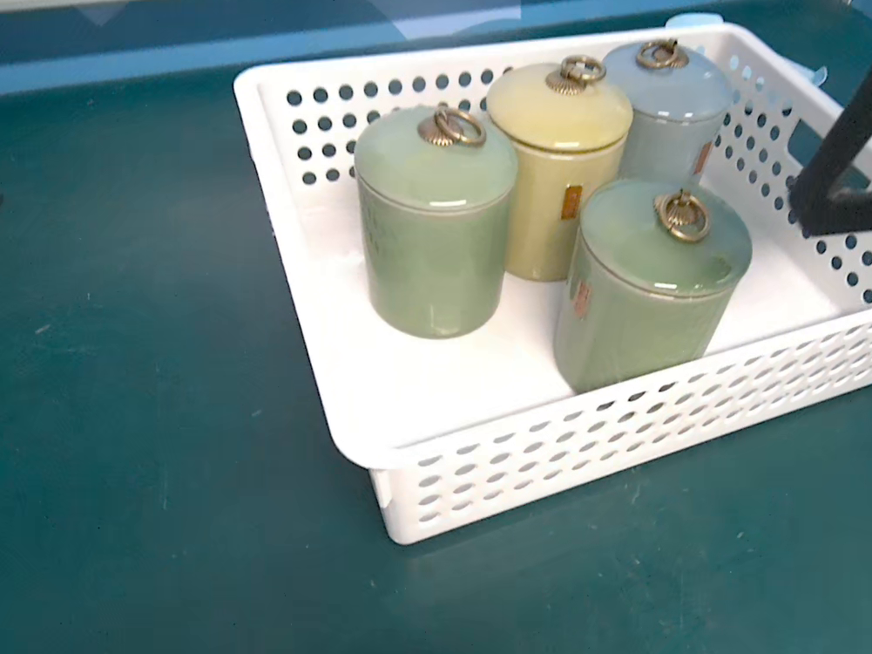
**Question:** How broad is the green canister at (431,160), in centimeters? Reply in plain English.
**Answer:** It measures about 7.2 cm.

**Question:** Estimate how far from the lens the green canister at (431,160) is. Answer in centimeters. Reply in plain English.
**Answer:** 26.7 cm or so.

